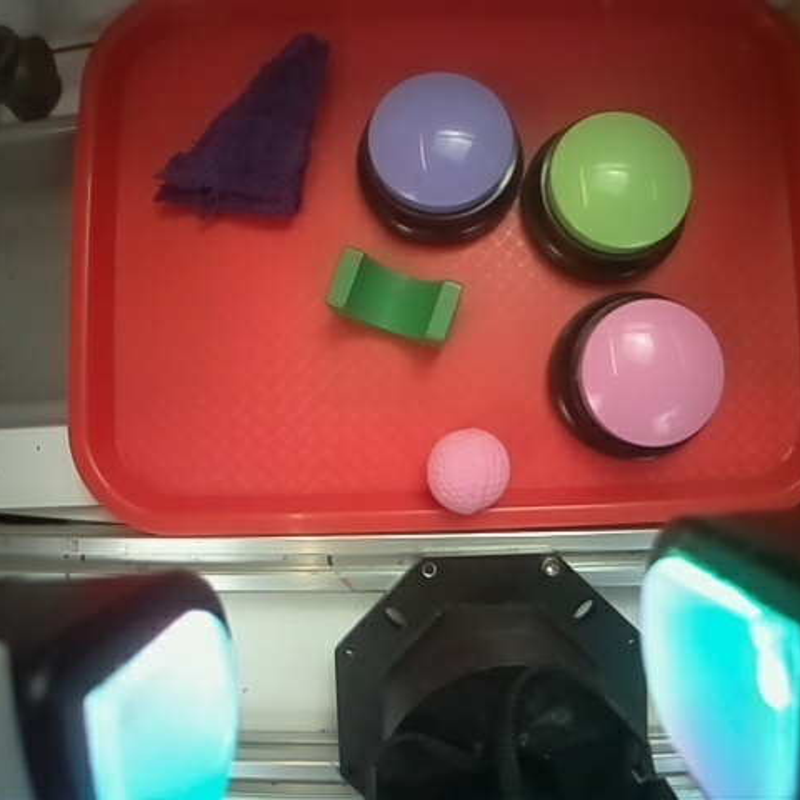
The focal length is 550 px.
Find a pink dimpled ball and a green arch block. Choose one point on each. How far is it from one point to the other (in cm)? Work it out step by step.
Pink dimpled ball: pixel (467, 472), depth ≈ 27.7 cm
Green arch block: pixel (390, 297), depth ≈ 29.1 cm
Gap across the image ≈ 9.9 cm
Depth gap = 29.1 − 27.7 = 1.4 cm
Straight-line distance = √(gap across the image² + depth gap²) = √(9.9² + 1.4²) = 10.0 cm
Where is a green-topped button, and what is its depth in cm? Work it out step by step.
Pixel: (615, 185)
Edge pixels: (550, 152), (684, 219)
Apparent size = √((684 − 550)² + (219 − 152)²) = 150 px
Actual size ≈ 7.8 cm
Depth = focal length × actual size ÷ apparent size = 550 × 7.8 ÷ 150 = 28.6 cm
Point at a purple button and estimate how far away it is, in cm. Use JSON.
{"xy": [440, 149], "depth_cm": 27.4}
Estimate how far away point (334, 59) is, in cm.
30.9
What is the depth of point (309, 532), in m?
0.290
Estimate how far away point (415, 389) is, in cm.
30.4
